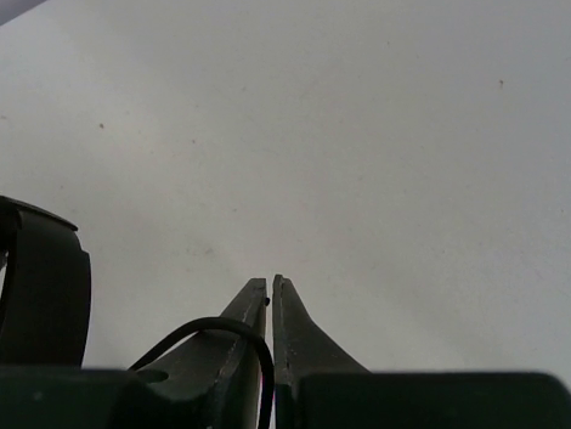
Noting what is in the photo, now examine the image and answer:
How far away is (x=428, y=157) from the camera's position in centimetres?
43.7

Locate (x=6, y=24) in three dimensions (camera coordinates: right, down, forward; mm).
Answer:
(-356, -241, 615)

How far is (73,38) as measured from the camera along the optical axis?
1.922 feet

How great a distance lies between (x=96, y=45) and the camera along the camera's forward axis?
57.4 centimetres

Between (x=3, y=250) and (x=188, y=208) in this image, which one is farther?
(x=188, y=208)

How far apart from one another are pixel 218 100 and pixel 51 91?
0.197m

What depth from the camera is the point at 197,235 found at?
420 millimetres

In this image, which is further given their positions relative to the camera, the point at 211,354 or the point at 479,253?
the point at 479,253

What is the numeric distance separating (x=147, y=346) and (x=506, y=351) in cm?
27.1

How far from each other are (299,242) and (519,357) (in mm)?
189

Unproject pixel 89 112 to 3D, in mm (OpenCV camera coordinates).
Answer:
(-211, -109, 516)

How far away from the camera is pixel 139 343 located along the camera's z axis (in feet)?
1.223

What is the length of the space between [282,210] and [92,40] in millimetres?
344

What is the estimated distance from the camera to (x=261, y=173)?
0.448m

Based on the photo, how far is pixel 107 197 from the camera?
0.453 meters

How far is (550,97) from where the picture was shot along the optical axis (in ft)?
1.505

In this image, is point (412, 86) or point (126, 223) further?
point (412, 86)
